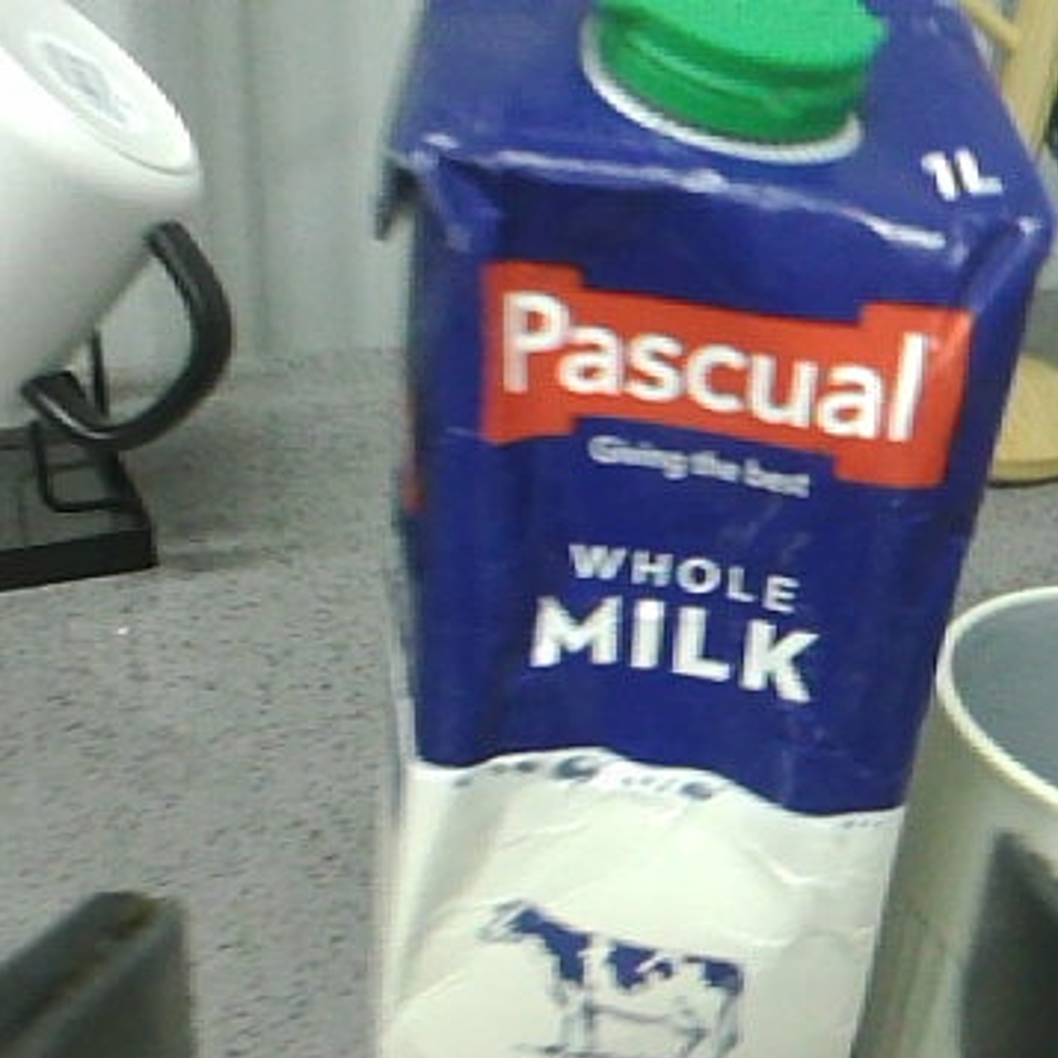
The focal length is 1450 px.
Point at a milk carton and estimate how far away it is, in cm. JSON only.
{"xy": [730, 244], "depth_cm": 15.6}
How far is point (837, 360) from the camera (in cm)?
16.2
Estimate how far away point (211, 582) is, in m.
0.45
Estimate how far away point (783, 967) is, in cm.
21.0
